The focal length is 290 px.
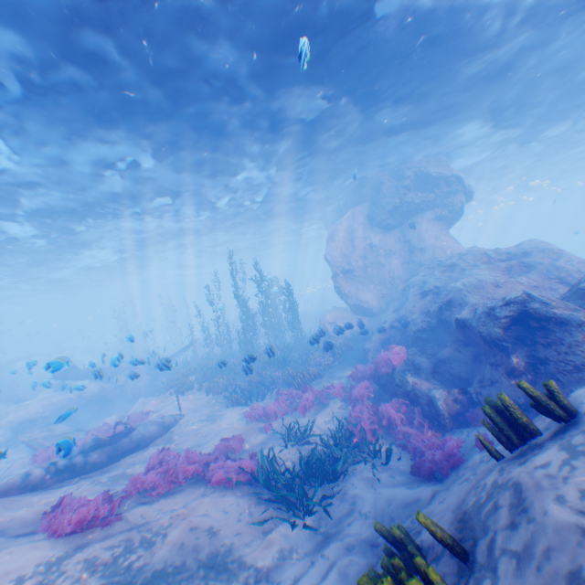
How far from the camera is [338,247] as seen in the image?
22000mm

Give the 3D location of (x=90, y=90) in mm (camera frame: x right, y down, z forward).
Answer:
(-6587, -6587, 9516)

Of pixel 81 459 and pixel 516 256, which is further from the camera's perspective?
pixel 516 256

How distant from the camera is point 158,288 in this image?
77000 millimetres

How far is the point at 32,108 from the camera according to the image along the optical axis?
9.81 meters

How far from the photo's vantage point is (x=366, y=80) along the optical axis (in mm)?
11594

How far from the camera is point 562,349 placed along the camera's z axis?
653 centimetres

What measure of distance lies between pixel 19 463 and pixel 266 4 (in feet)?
66.9

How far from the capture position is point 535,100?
1566 cm

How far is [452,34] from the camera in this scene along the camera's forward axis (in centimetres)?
1006

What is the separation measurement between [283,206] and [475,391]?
2155 cm

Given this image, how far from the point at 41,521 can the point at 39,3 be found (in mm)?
11753

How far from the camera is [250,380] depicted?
17625mm

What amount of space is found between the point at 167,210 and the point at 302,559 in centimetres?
2179

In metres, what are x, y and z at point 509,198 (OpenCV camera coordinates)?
(32.31, -13.94, 43.53)

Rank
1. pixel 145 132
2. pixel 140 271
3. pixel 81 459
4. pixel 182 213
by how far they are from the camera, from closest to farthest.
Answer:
pixel 81 459, pixel 145 132, pixel 182 213, pixel 140 271

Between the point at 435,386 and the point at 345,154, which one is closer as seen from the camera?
the point at 435,386

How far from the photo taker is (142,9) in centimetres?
736

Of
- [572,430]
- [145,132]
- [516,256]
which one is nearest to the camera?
[572,430]

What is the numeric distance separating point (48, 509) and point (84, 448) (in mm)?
3045

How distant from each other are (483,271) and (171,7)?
14.2 m

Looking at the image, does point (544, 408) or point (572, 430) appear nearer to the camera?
point (572, 430)

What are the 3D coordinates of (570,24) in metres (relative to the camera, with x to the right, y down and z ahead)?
(10.13, -9.76, 10.64)
